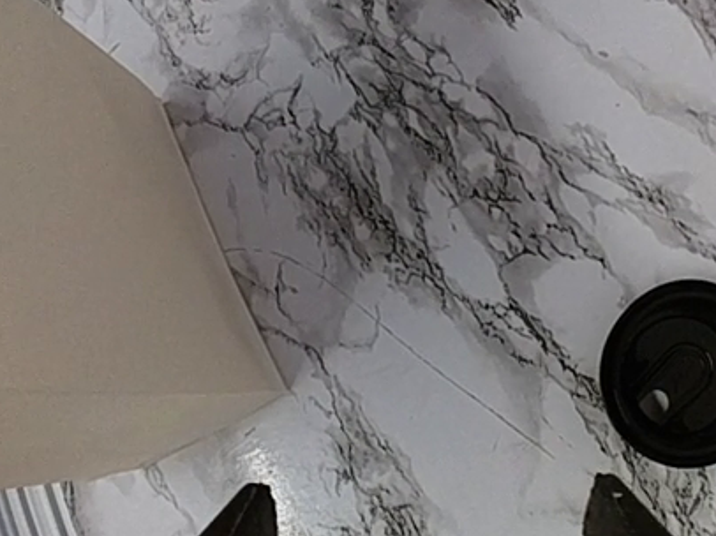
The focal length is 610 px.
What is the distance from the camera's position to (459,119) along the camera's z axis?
0.33m

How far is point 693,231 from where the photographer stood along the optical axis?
0.28m

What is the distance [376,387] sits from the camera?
31.3 cm

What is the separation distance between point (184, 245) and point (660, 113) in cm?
26.5

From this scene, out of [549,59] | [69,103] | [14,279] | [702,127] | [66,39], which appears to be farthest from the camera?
[549,59]

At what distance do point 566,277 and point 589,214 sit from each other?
0.04 m

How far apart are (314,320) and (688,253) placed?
7.93 inches

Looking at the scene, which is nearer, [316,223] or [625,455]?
[625,455]

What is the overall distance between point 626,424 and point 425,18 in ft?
0.84

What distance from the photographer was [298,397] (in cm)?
32.3

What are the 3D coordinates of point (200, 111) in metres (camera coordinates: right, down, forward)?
(-0.103, -0.099, 0.377)

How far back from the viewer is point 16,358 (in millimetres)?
150

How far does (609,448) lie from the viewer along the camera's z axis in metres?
0.28

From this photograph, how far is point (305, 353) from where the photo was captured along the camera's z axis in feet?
1.07

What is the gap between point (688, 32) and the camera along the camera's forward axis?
301 mm

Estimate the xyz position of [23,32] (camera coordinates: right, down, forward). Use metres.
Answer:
(-0.151, -0.099, 0.228)

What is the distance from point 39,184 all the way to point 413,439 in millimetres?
211

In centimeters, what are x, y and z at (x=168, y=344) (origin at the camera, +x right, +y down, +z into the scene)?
(-7.6, 3.1, 23.5)

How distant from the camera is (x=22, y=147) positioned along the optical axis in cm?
19.5

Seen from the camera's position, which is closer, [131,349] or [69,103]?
[131,349]

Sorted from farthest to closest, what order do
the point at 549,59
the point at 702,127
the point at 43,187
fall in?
1. the point at 549,59
2. the point at 702,127
3. the point at 43,187

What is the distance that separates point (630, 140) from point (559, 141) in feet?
0.13

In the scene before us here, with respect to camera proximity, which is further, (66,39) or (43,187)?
(66,39)
